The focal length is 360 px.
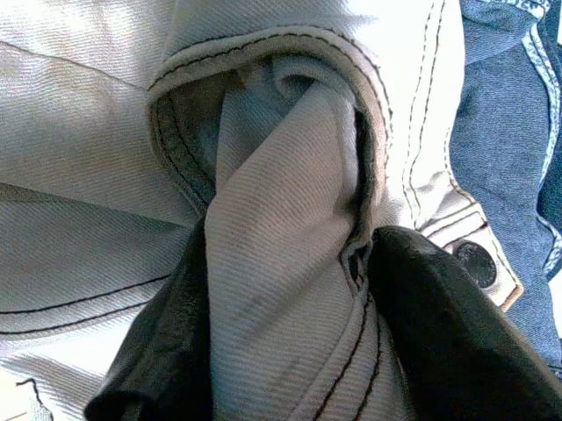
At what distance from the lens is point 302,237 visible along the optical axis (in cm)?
6.6

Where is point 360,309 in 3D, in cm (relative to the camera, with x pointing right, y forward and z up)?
(1.6, 7.2, -2.1)

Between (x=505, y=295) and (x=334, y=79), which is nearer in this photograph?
(x=334, y=79)

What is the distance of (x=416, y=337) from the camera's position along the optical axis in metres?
0.069

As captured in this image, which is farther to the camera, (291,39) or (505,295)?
(505,295)

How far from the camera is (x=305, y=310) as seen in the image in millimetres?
62

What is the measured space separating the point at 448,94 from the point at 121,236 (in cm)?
10.1

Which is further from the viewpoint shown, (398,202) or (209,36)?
(398,202)

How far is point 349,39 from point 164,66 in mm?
38

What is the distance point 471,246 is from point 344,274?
0.056 m

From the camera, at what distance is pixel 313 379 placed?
0.187ft

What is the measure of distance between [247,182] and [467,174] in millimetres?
95

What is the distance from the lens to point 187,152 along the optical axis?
8.8 cm

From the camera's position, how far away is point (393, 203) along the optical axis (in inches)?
3.74

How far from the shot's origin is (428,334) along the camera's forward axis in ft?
0.214

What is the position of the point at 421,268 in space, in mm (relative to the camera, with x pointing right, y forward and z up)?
(28, 71, -12)

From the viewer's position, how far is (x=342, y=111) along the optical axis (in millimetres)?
70

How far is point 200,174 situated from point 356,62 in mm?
45

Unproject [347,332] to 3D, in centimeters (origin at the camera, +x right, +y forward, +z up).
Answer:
(1.2, 6.6, -2.3)

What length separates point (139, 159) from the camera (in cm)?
8.9

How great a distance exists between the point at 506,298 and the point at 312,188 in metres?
0.077
